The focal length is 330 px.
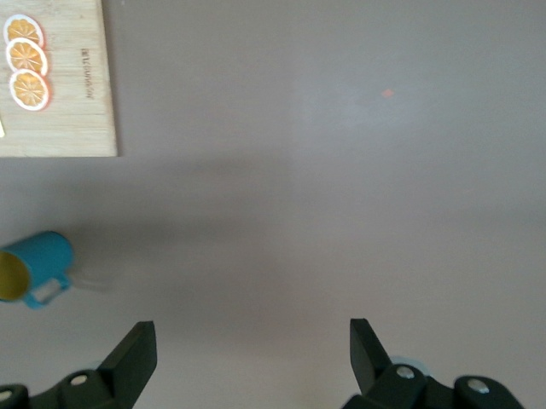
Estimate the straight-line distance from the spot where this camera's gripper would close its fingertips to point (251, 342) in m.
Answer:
0.440

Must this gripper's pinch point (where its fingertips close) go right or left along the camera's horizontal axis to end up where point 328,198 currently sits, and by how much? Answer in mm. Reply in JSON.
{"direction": "right", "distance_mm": 92}

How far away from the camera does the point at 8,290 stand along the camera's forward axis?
1.547 ft

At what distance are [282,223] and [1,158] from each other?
457 millimetres

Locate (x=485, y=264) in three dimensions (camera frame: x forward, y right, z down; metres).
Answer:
(0.516, 0.332, 0.093)

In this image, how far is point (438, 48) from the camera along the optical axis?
17.95 inches

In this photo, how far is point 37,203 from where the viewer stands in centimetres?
53.2

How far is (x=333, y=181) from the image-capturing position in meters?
0.501

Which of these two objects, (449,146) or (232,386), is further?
(232,386)

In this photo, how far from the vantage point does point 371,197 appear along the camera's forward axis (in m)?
0.503

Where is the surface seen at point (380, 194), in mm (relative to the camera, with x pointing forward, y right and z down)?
(502, 159, -17)

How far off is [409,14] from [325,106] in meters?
0.165

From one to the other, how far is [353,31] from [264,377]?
22.61 inches

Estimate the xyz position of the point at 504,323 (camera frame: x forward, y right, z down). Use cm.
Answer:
(53.4, 37.5, 19.2)

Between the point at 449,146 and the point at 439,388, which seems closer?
the point at 439,388

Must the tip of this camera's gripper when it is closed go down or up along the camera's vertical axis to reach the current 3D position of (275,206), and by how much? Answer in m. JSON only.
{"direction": "up", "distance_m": 0.059}

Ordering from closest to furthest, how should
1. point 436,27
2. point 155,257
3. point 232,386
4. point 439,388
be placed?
point 439,388
point 436,27
point 155,257
point 232,386

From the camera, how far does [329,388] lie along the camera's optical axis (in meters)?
0.576

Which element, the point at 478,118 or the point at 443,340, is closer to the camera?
the point at 478,118

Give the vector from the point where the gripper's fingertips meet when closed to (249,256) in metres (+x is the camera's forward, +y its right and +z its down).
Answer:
(0.369, -0.030, 0.023)

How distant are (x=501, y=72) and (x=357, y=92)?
0.655ft

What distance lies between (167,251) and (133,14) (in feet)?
1.171

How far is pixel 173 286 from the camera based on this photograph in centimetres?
55.1

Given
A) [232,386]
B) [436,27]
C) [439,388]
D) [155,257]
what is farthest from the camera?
[232,386]

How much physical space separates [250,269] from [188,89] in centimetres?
29.4

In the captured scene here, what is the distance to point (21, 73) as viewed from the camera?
46.8 centimetres

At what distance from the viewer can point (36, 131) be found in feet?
1.610
